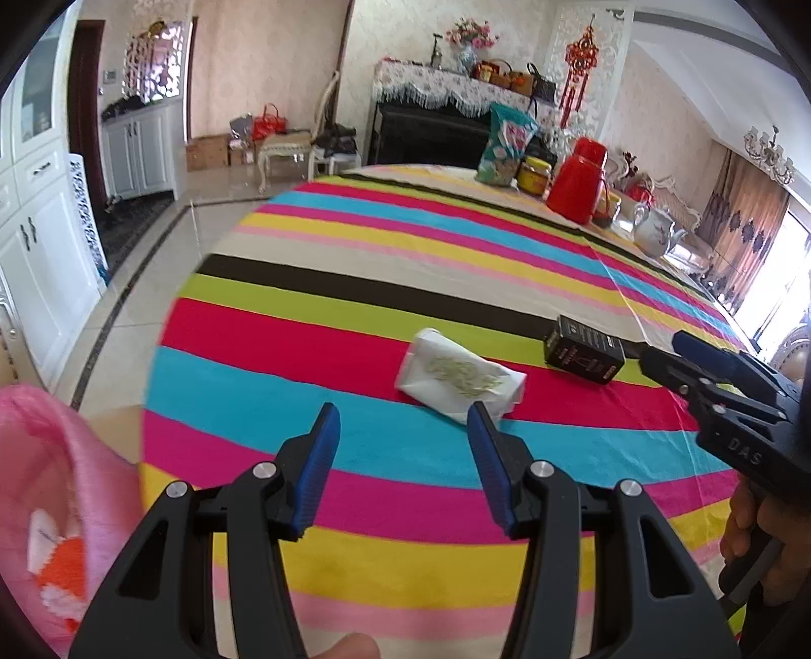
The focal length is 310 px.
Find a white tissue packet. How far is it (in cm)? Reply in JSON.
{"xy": [459, 375], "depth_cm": 22.7}
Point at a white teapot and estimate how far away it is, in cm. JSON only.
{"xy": [657, 230], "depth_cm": 65.2}
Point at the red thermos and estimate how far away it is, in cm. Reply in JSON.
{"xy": [578, 182], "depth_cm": 64.6}
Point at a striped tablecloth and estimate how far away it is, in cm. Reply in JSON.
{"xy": [355, 314], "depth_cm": 30.5}
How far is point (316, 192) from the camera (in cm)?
51.9
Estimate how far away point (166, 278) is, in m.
1.40
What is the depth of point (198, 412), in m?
0.20
